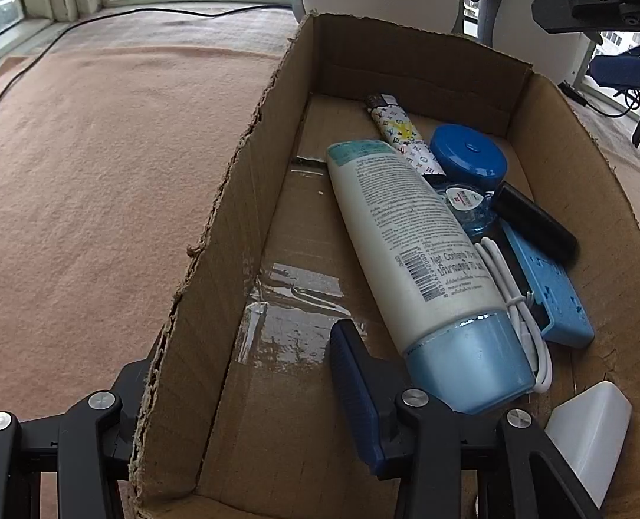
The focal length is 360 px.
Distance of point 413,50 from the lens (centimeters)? Roughly 20.4 centimeters.
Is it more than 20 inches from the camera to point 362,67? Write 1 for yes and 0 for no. 0
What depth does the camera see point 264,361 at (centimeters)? Roughly 12.5 centimeters.
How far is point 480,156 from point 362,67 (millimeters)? Roughly 97 millimeters.
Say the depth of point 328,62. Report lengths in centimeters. Roughly 21.6 centimeters.
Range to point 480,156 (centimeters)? Roughly 18.9 centimeters.
